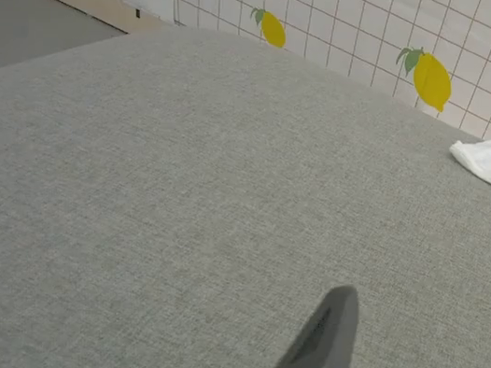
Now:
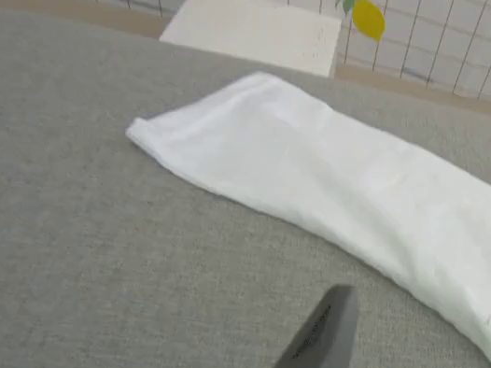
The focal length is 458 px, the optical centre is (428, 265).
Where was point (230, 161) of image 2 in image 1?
out of view
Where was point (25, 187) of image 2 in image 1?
[406, 171]
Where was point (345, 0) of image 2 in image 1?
out of view
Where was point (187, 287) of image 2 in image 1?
out of view
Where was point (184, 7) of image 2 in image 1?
hidden
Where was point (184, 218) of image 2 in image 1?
out of view
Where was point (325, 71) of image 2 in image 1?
out of view
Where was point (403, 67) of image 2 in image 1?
out of view
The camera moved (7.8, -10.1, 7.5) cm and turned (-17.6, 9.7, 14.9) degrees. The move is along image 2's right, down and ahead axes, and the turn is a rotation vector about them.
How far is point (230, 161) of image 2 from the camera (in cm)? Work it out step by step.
Same point in image 1: out of view, so can't triangulate
Depth by eye: about 21.5 cm
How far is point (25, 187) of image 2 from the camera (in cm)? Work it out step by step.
Same point in image 1: (406, 171)
Lens distortion: too large to triangulate
Depth by eye: about 18.1 cm
